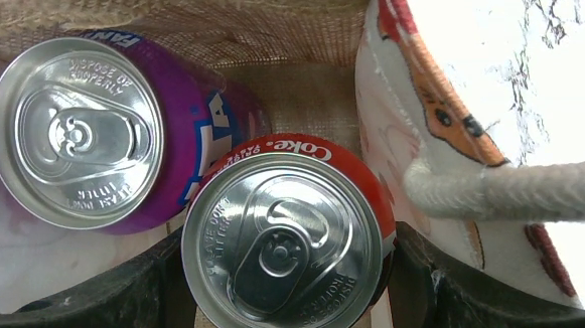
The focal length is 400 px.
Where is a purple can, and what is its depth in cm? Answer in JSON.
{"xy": [106, 132], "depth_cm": 10.7}
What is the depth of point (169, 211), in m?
0.122
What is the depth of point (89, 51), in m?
0.106
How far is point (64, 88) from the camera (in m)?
0.107
